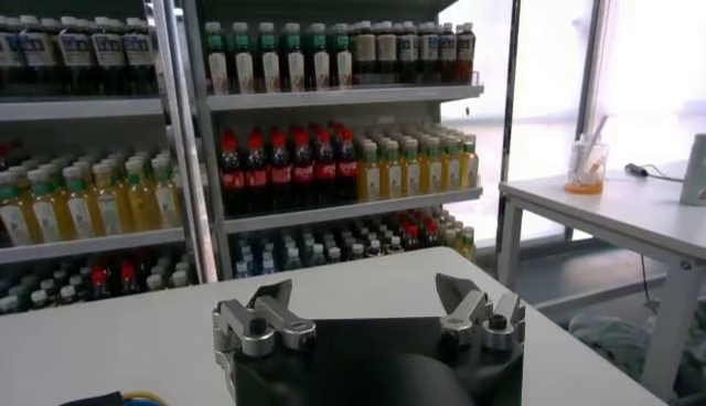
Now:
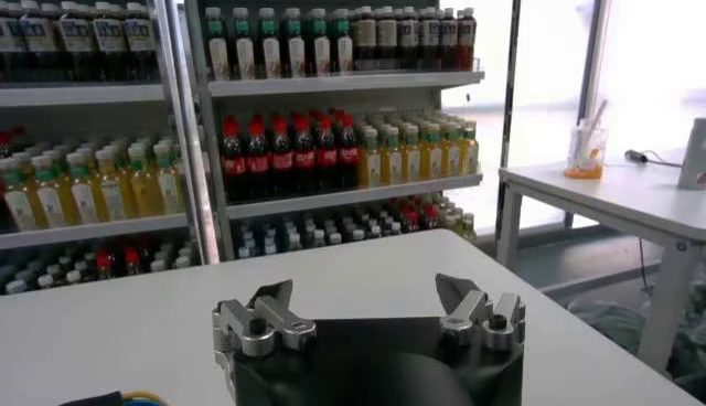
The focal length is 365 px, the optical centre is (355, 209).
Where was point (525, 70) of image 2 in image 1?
[524, 83]
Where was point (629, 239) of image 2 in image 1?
[631, 253]
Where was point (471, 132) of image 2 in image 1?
[471, 146]
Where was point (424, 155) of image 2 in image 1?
[423, 168]
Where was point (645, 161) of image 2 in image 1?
[646, 175]
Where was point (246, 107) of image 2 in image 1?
[245, 120]
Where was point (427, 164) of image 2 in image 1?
[427, 178]
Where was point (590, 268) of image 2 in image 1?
[592, 282]
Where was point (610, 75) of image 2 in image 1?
[608, 88]
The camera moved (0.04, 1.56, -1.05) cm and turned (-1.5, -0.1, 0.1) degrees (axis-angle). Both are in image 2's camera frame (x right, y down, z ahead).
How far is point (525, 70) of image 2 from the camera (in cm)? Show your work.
Same point in image 1: (524, 83)
Lens distortion: small
Corrected for the turn = (524, 83) rotated by (1.5, 0.1, -0.1) degrees = (526, 72)
Parallax in y = 72 - 70 = 2 px, too small to triangulate
Depth ≈ 202.6 cm
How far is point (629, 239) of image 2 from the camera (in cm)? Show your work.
Same point in image 1: (631, 253)
Lens distortion: small
Corrected for the turn = (631, 253) rotated by (1.5, 0.1, -0.1) degrees = (631, 243)
Parallax in y = 243 - 239 = 4 px, too small to triangulate
Depth ≈ 238.0 cm
